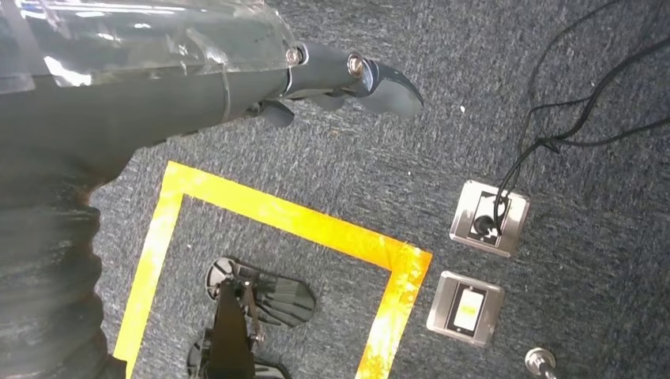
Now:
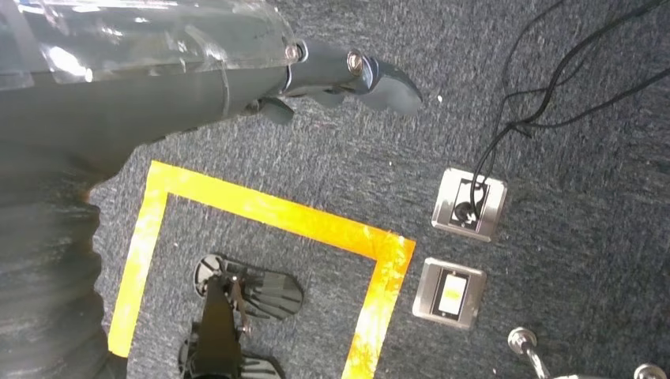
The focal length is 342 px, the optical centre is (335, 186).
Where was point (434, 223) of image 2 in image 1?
[452, 235]
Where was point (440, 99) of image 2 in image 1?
[463, 109]
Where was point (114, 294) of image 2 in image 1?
[126, 292]
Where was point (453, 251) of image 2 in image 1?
[471, 265]
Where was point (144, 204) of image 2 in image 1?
[160, 204]
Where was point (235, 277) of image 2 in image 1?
[247, 282]
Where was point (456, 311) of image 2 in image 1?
[471, 327]
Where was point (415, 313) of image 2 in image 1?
[429, 326]
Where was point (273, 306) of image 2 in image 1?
[285, 313]
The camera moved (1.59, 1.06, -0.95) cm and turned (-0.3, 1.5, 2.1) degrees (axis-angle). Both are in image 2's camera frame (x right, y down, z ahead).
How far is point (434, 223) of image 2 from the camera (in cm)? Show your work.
Same point in image 1: (452, 235)
Lens distortion: small
Corrected for the turn = (452, 235) rotated by (0.3, -1.5, -2.1) degrees = (444, 229)
Disparity in x = 444 - 434 = 10 px
Pixels from centre = 444 - 335 = 109 px
Depth = (focal length × move right - pixels from centre × move ahead) / disparity = (342 × 1.59 - 109 × (-0.95)) / 10 = (543.78 - (-103.55)) / 10 = 647.33 / 10 = 64.7 cm
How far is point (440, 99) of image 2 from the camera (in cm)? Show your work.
Same point in image 1: (463, 109)
Lens distortion: small
Corrected for the turn = (463, 109) rotated by (0.3, -1.5, -2.1) degrees = (450, 103)
Disparity in x = 450 - 440 = 10 px
Pixels from centre = 450 - 335 = 115 px
Depth = (focal length × move right - pixels from centre × move ahead) / disparity = (342 × 1.59 - 115 × (-0.95)) / 10 = (543.78 - (-109.25)) / 10 = 653.03 / 10 = 65.3 cm
